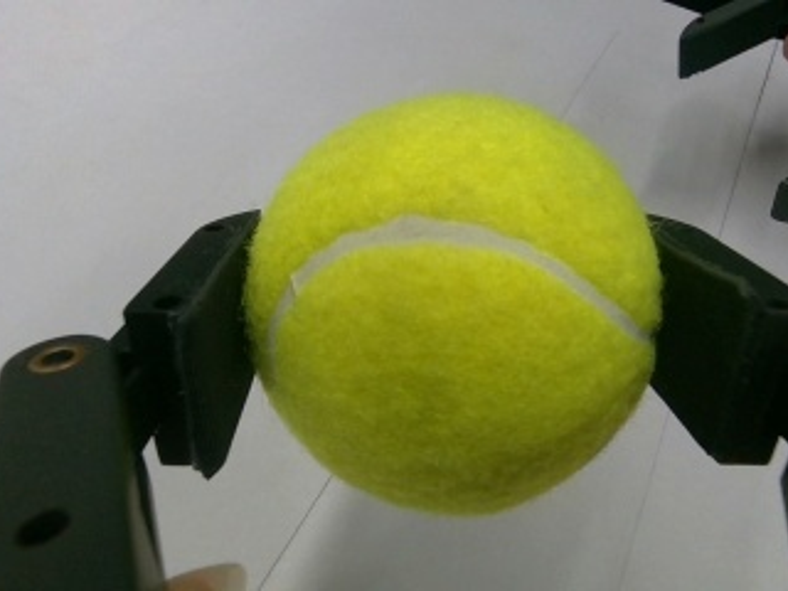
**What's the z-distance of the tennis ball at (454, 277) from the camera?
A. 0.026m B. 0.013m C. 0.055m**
C

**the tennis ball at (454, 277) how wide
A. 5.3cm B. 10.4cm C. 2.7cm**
A

